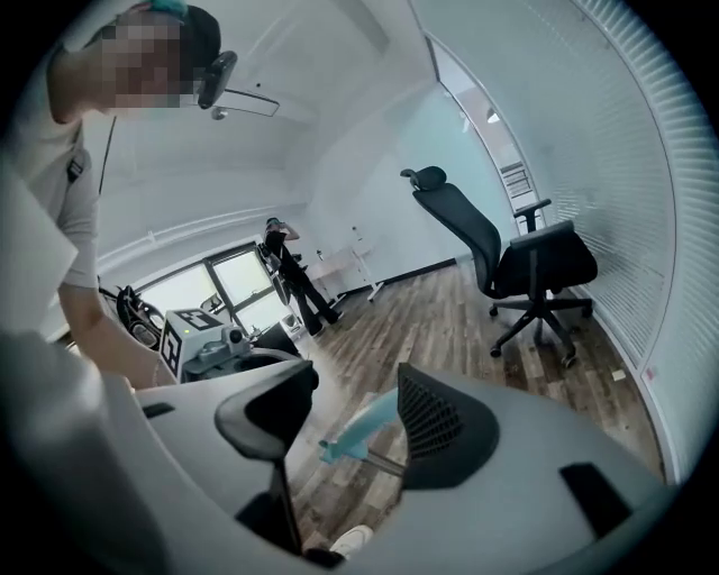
pixel (328,294) range from camera (centimetres) = 348
pixel (239,240) observed depth (centimetres) = 233
pixel (433,357) depth value (centimetres) = 102
distance from pixel (210,292) to pixel (328,294) (centimetres) = 213
pixel (239,240) ↔ pixel (371,307) distance (centimetres) = 229
measured distance pixel (312,230) to pixel (433,357) (centimetres) = 302
